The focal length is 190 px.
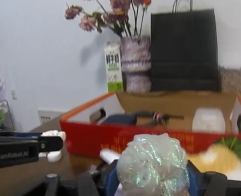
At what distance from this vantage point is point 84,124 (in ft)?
1.020

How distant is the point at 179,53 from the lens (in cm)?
66.9

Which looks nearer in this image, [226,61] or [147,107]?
[147,107]

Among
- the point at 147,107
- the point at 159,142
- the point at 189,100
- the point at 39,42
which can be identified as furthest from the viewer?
the point at 39,42

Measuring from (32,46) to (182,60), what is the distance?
1097 mm

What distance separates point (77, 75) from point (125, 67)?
16.24 inches

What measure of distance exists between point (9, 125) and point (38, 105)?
0.640 meters

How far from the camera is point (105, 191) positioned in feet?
0.286

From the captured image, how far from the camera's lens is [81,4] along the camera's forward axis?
97.2cm

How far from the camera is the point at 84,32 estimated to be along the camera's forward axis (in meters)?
1.004

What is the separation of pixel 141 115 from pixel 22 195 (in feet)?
1.461

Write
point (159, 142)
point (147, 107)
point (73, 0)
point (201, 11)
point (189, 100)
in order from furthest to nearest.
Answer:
point (73, 0)
point (201, 11)
point (147, 107)
point (189, 100)
point (159, 142)

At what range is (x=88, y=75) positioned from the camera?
3.492 ft

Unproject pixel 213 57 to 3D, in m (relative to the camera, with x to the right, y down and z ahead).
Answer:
(0.322, -0.151, 0.599)

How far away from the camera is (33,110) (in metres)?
1.449

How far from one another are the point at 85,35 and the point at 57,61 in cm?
28.8

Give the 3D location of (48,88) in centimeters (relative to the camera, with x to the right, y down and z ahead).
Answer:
(-51.1, -7.9, 127.6)

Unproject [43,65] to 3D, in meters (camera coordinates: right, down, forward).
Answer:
(-0.544, -0.235, 1.249)

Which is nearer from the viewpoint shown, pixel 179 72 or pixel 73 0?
pixel 179 72

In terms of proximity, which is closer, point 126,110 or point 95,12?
point 126,110

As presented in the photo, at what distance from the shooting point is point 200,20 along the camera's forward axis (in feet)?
1.955

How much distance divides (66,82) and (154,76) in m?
0.636

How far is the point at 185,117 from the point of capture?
18.12 inches
